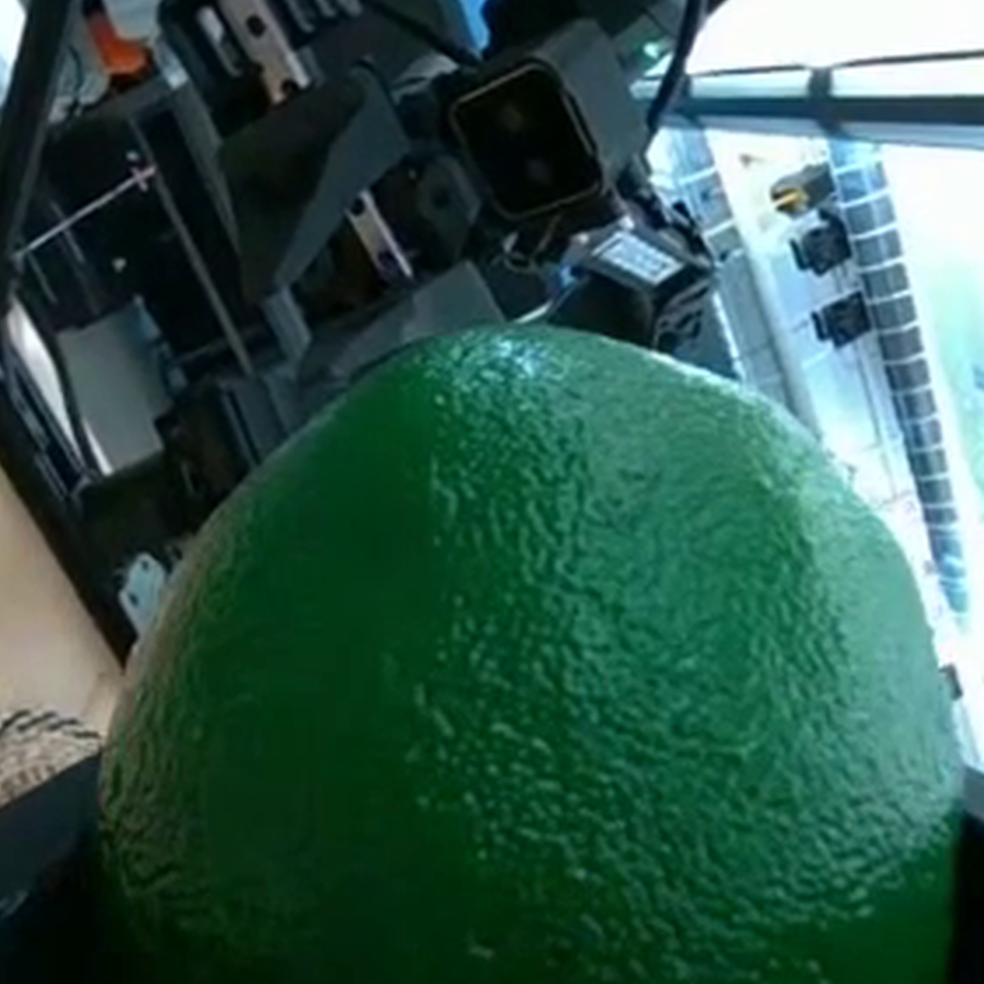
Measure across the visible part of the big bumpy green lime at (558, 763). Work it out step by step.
Actual size ≈ 6.1 cm
Edge pixels: (103, 763), (961, 763)
Size in the image = 961 − 103 = 858 px
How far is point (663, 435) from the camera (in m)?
0.079
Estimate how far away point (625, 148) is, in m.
0.353
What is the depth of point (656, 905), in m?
0.067
